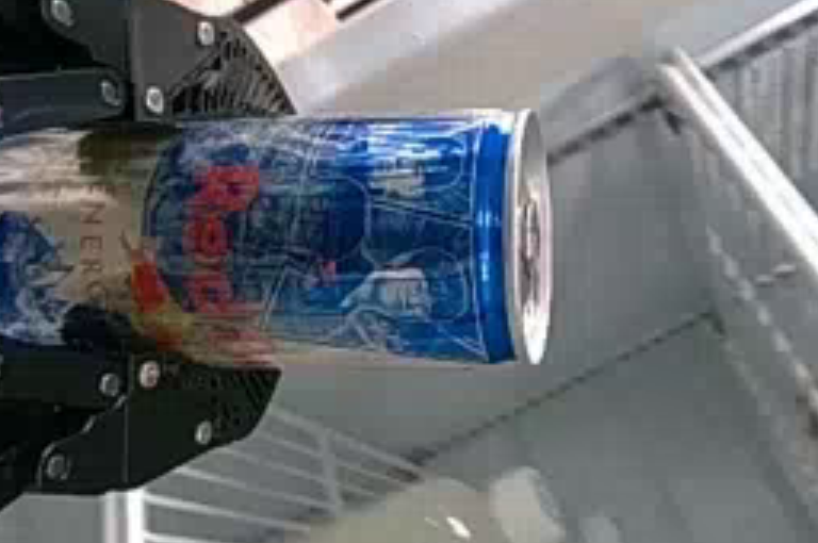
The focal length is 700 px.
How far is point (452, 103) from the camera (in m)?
0.29
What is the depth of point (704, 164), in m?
0.35
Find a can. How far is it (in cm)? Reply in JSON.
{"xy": [260, 244], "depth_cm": 12.7}
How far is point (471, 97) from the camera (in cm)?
29.0
